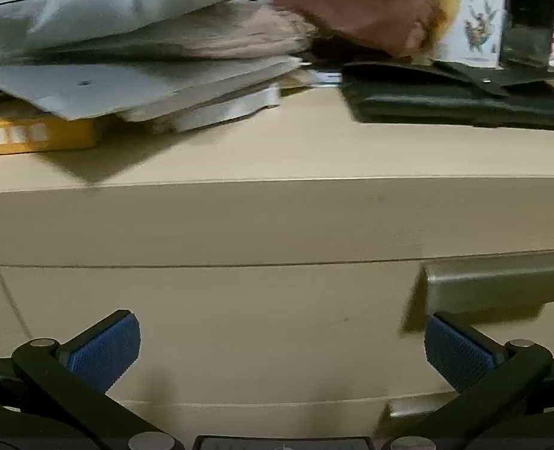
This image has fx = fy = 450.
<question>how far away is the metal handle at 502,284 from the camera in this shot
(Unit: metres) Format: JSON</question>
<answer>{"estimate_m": 0.211}</answer>
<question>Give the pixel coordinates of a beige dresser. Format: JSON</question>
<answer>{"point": [278, 215]}</answer>
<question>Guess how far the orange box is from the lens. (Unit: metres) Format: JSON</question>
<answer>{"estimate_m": 0.221}</answer>
